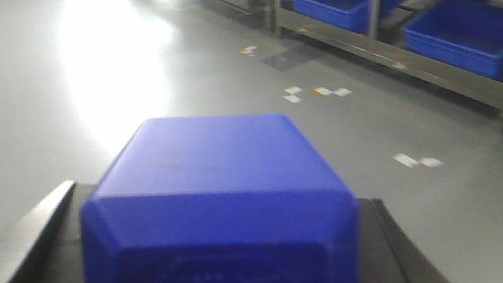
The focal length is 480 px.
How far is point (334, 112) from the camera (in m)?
2.058
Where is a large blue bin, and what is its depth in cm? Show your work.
Location: (220, 223)
Endpoints: (83, 246), (356, 246)
Size in pixels = 356 − 83 = 273 px
Real size ≈ 4.2 cm
Distance from the camera = focal length × real size ÷ size in pixels = 480 × 4.2 ÷ 273 = 7.4 cm
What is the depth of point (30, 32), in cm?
316.4
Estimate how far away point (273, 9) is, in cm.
273.2
